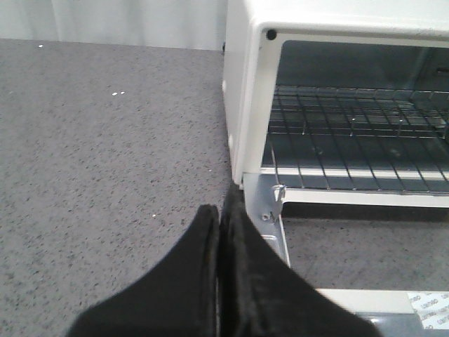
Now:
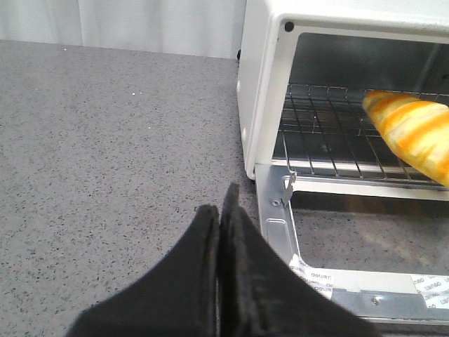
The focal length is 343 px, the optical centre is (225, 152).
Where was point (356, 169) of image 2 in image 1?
[346, 175]
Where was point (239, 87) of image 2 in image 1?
[225, 87]
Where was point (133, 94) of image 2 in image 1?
[114, 94]
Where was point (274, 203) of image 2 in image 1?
[264, 218]
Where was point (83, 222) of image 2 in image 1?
[63, 241]
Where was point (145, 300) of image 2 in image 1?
on the gripper
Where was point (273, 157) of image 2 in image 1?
[262, 165]
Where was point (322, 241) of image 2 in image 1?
[314, 253]
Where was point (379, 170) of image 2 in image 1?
[371, 175]
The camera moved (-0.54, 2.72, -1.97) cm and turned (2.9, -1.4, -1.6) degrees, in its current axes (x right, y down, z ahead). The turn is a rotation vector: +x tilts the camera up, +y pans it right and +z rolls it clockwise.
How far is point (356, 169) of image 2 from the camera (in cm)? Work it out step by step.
Match in image 1: (346, 175)
Lens distortion: small
With the camera's turn undone = (346, 175) rotated by (-2.9, 1.4, 1.6) degrees = (355, 196)
Shift in y = 196 - 169 = 27 px
Pixels from centre = 196 - 152 = 44 px
Depth = (focal length * move down - pixels from centre * move ahead) / shift = (343 * 2.72 - 44 * (-1.97)) / 27 = (932.96 - (-86.68)) / 27 = 1019.64 / 27 = 37.8 cm
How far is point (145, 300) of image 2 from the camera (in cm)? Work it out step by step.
Match in image 1: it moves with the camera, so can't triangulate
Depth ~ 6.2 cm
